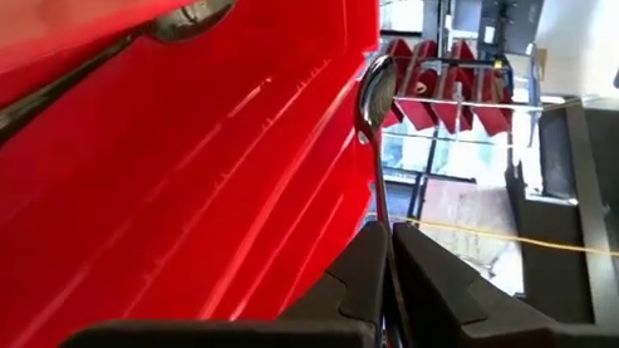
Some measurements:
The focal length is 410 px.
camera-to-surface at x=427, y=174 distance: 12.4 feet
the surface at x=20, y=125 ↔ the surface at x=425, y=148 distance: 12.8 feet
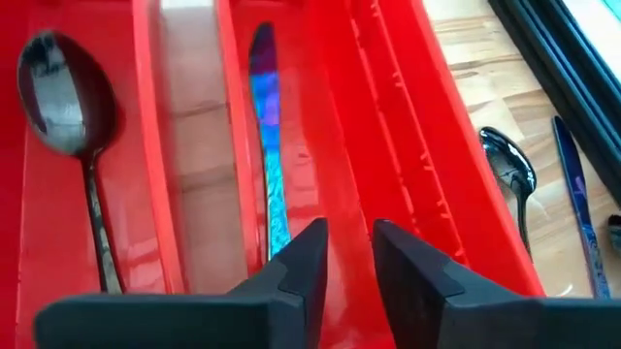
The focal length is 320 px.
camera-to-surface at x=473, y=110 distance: 0.9 feet
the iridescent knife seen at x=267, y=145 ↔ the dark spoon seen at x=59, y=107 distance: 0.4 feet
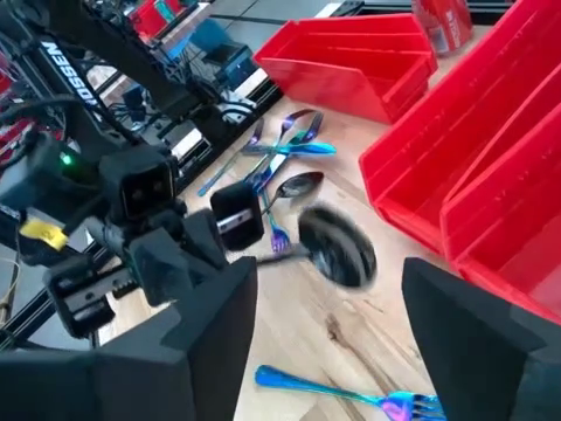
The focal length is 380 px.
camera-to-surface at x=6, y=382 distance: 0.1 feet
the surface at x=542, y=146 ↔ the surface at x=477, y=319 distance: 0.8 feet
